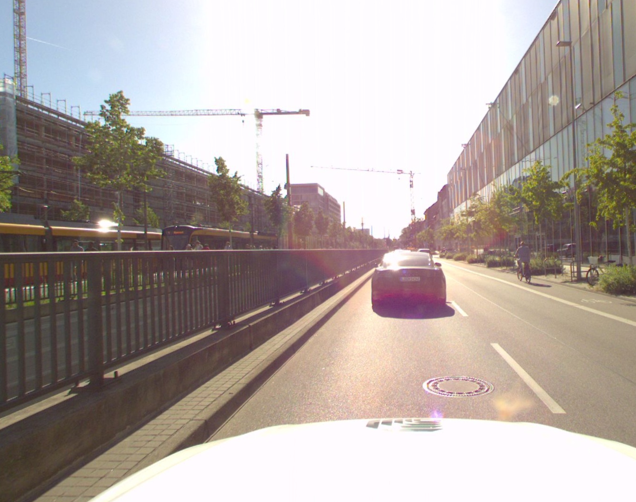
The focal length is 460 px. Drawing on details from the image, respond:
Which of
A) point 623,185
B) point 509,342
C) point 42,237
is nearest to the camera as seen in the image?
point 509,342

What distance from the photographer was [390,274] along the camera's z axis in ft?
36.0

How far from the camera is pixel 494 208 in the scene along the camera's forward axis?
32733 millimetres

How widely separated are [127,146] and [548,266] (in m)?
18.6

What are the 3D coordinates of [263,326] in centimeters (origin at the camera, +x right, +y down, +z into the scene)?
(-75, 111, 702)

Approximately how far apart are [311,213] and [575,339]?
39.4 meters

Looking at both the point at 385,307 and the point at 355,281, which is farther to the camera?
the point at 355,281

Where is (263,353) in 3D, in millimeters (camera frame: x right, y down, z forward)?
(-638, 1293, 6007)

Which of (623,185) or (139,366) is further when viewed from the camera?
(623,185)

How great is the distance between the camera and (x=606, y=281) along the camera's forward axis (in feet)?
43.9

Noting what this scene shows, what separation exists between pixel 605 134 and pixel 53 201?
2694 inches

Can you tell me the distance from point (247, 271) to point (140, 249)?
279 centimetres

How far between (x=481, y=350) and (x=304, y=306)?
4382 millimetres

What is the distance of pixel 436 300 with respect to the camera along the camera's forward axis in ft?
35.2

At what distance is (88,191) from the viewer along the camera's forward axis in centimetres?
7886

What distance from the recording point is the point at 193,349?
4845 millimetres

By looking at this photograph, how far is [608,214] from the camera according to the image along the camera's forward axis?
1485 cm

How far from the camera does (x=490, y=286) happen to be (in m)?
16.5

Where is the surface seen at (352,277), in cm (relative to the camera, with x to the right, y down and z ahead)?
(152, 109, 1912)

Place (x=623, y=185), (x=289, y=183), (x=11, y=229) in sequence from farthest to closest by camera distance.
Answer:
(x=289, y=183)
(x=11, y=229)
(x=623, y=185)

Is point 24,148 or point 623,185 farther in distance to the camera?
point 24,148

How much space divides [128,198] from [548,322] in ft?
273

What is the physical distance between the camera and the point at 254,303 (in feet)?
23.9
